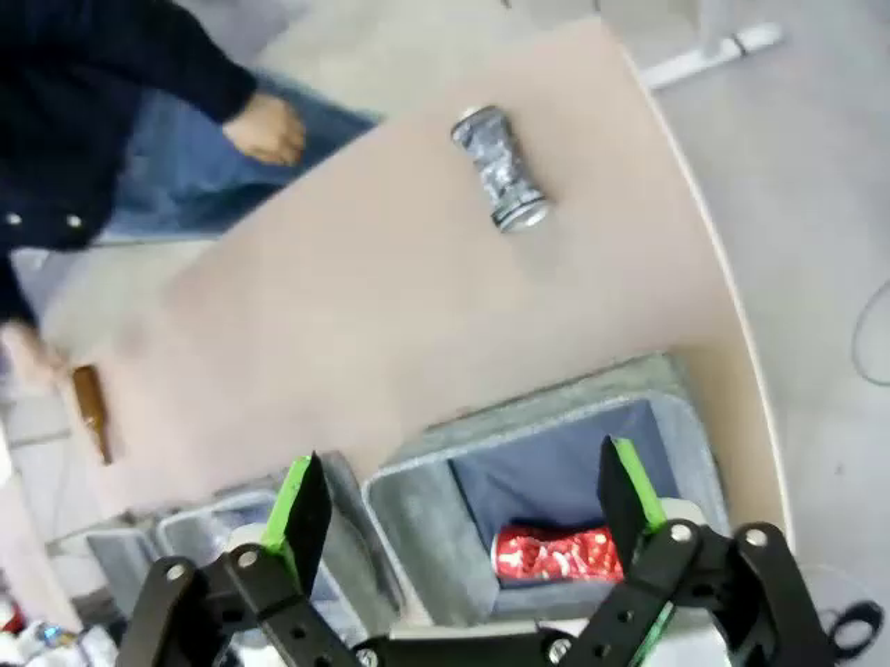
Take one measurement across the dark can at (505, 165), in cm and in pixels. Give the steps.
Real size ~ 4.3 cm
Edges: (480, 178), (525, 156)
Size in pixels = sqrt((525 - 480)**2 + (178 - 156)**2) = 50 px
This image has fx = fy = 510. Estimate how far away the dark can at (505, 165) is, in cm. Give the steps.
Depth = focal length * real size / size in pixels = 510 * 4.3 / 50 = 43.9 cm
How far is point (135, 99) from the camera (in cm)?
47.3
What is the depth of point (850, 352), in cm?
96.3
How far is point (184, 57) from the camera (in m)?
0.43
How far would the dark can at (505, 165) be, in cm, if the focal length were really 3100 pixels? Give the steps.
Depth = focal length * real size / size in pixels = 3100 * 4.3 / 50 = 266.6 cm
